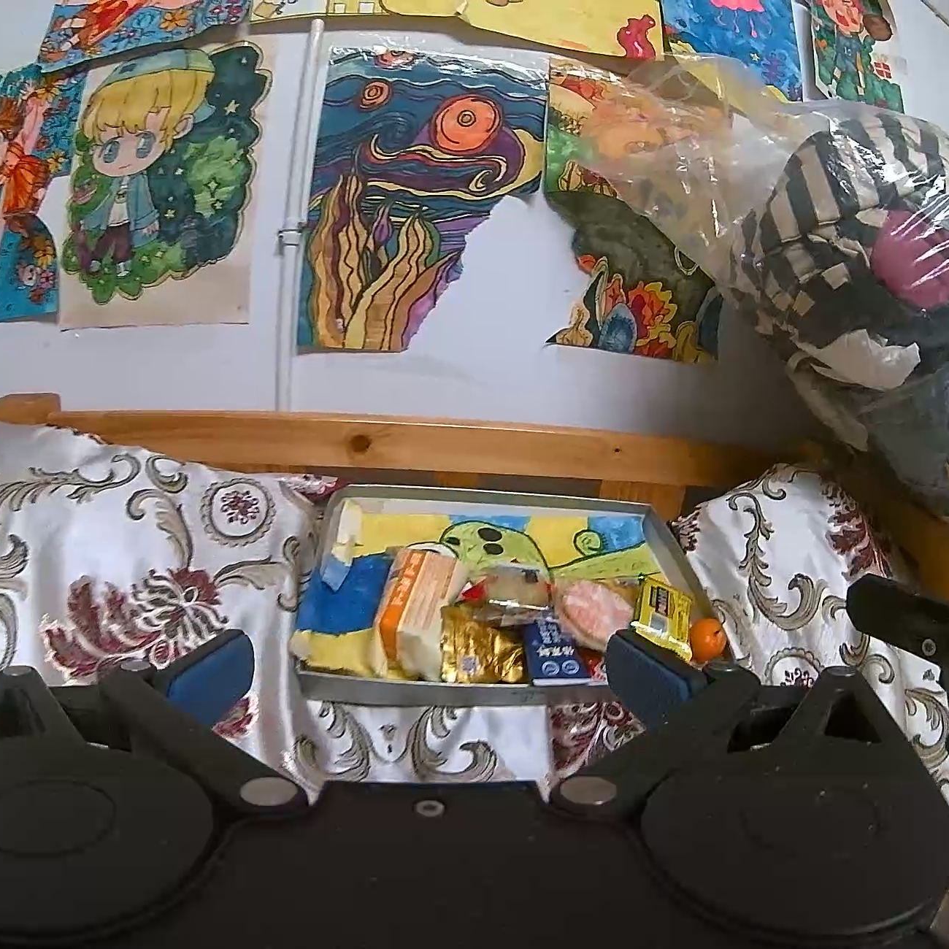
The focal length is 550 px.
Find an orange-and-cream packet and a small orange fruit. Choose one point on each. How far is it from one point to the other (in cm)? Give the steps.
Orange-and-cream packet: pixel (429, 578), depth ≈ 42.3 cm
Small orange fruit: pixel (709, 640), depth ≈ 39.1 cm
Gap across the image ≈ 23.2 cm
Depth gap = 42.3 - 39.1 = 3.2 cm
Distance = √(gap across the image² + depth gap²) = √(23.2² + 3.2²) = 23.4 cm
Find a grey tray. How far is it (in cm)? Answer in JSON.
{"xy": [323, 687], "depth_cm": 37.2}
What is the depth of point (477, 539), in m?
0.554
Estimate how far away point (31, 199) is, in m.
0.469
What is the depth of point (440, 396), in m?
0.619
